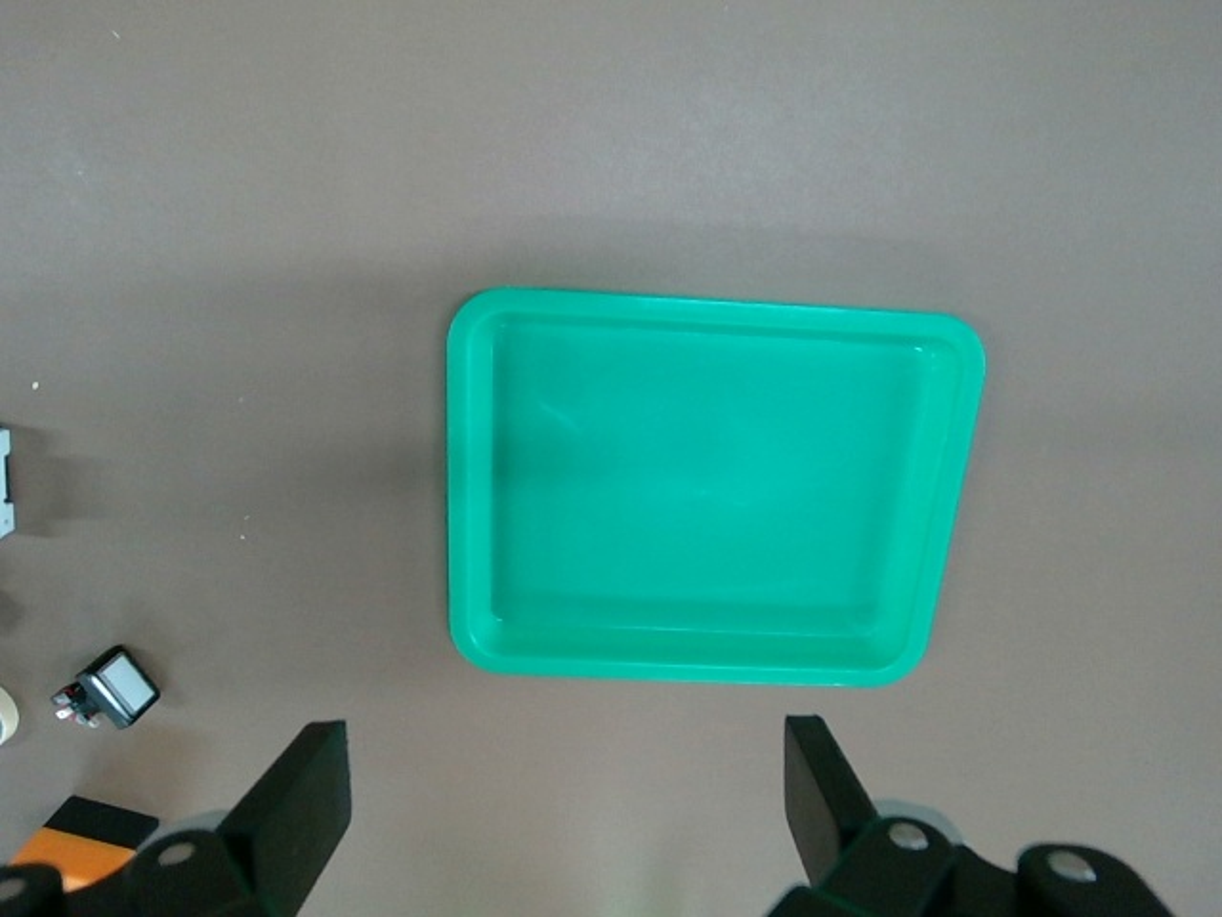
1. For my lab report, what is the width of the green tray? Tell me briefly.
About 33.2 cm.
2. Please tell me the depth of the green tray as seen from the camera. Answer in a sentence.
I'd estimate 50.2 cm.
